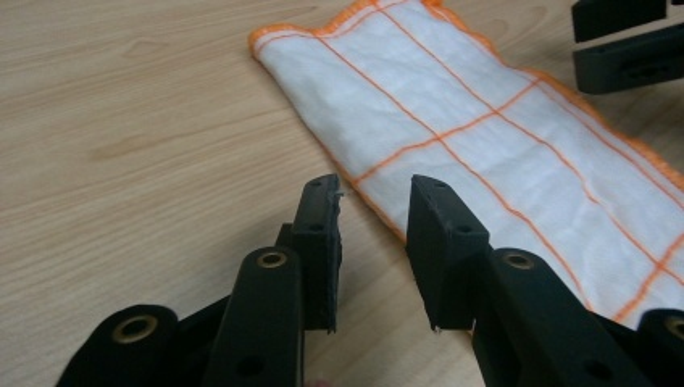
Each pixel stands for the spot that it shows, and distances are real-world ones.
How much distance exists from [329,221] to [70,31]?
186 mm

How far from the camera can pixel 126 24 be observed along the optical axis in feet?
0.598

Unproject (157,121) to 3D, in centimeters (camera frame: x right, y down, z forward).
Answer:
(-8.0, -3.1, 15.0)

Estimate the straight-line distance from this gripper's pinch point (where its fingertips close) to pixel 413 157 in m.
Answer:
0.046

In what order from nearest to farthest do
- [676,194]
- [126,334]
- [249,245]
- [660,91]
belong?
[126,334] → [249,245] → [676,194] → [660,91]

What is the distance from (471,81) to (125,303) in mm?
191

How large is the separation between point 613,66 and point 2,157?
0.257 m

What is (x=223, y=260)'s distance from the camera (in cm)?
12.2

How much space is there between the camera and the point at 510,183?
0.153 metres

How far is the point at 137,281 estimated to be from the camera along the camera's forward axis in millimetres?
114

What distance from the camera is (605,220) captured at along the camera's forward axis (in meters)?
0.155

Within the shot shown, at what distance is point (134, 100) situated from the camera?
15.5 cm

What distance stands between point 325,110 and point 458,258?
10.5 centimetres

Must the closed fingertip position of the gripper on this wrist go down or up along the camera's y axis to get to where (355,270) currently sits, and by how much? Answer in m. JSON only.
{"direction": "down", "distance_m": 0.020}

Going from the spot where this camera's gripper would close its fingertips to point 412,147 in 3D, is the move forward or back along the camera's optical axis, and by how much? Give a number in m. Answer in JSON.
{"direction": "forward", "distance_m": 0.037}

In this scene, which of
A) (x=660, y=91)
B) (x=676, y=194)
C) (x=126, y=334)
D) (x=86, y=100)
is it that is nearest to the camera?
(x=126, y=334)

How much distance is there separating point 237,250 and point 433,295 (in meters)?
0.073

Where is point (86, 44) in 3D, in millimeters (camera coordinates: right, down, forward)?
(-125, -73, 170)

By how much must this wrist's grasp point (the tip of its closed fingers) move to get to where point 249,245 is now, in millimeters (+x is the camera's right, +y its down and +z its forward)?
(-43, 11, 12)

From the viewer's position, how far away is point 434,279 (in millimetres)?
78

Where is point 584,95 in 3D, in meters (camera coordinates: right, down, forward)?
(0.144, -0.058, 0.206)

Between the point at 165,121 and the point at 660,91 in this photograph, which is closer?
the point at 165,121

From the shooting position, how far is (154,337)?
5.3 centimetres

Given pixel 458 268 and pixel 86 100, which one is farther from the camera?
pixel 86 100

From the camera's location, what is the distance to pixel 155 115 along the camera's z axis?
0.498 ft

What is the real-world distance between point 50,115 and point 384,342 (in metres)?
0.160

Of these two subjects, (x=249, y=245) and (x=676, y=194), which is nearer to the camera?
(x=249, y=245)
